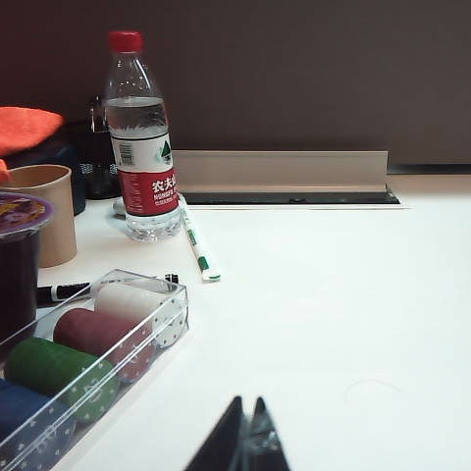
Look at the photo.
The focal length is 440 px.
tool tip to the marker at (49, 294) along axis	26.2 centimeters
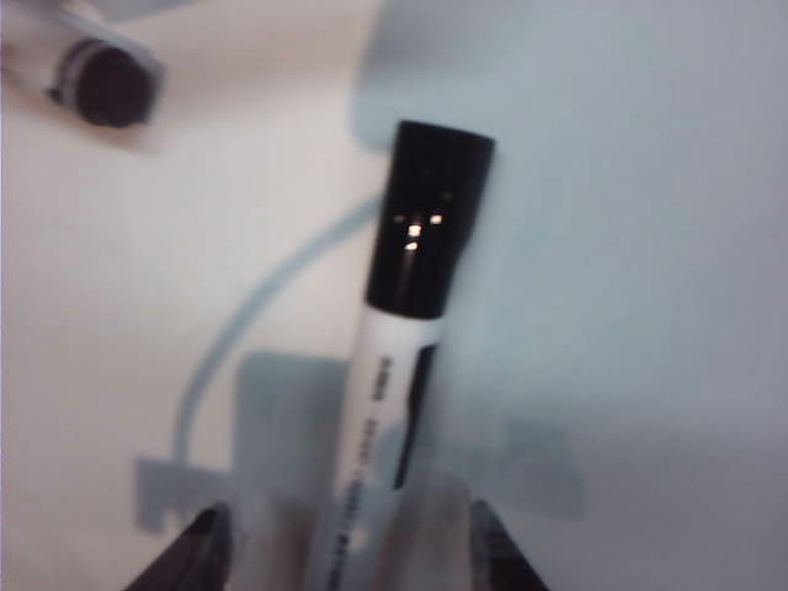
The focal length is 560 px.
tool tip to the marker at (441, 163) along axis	2.6 centimeters
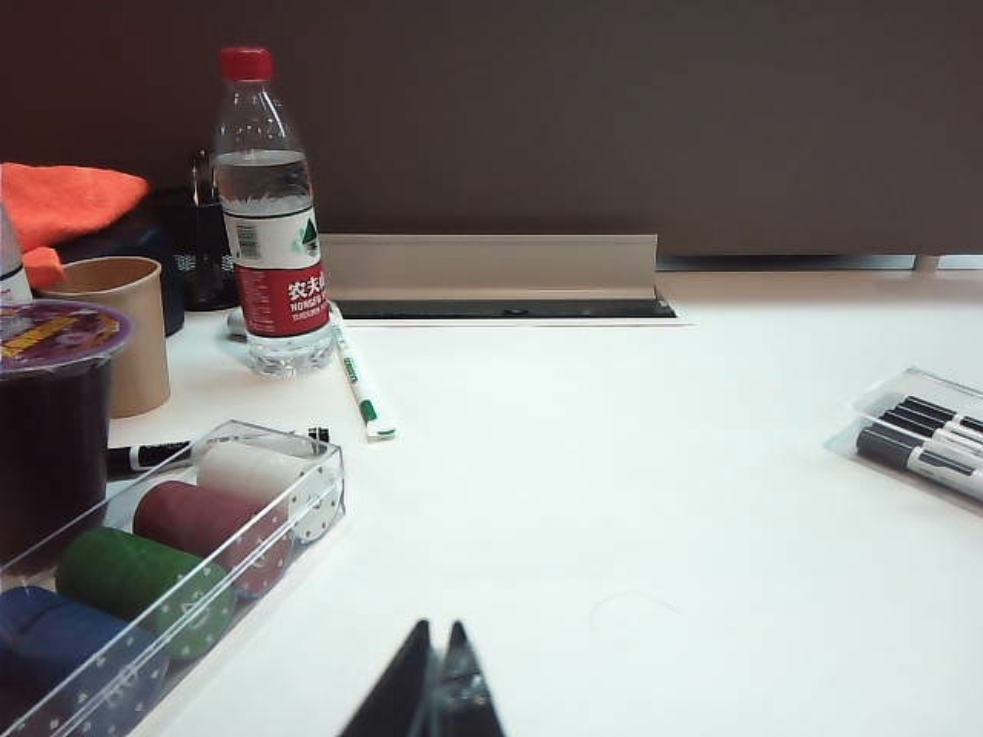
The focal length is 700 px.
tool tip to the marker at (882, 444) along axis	29.1 centimeters
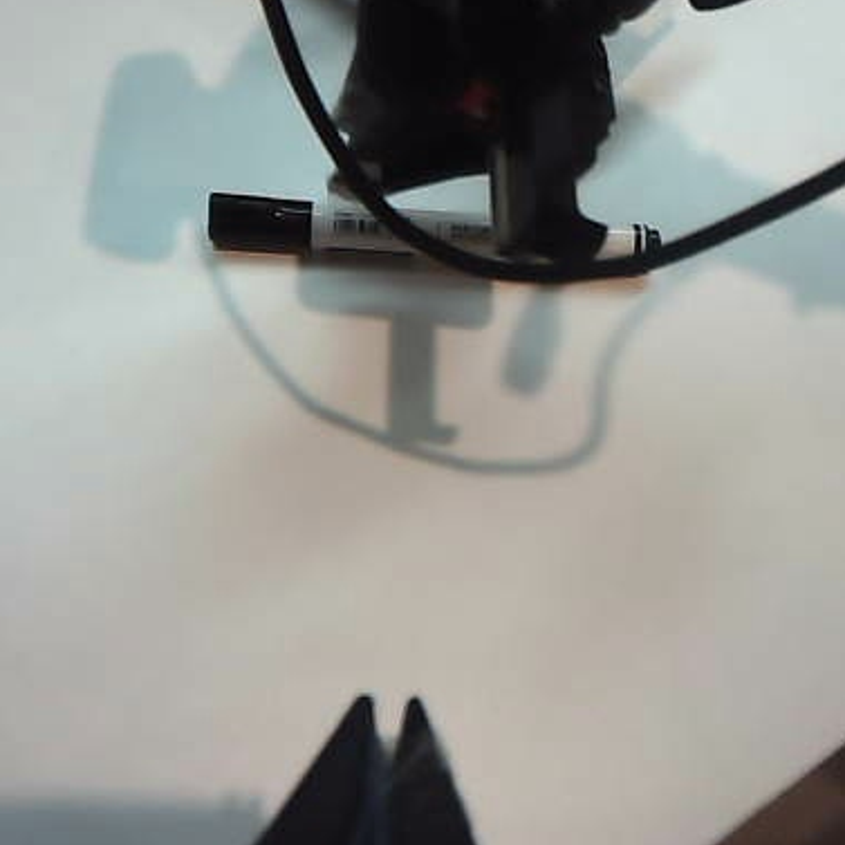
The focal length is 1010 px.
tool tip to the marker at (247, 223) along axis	22.1 centimeters
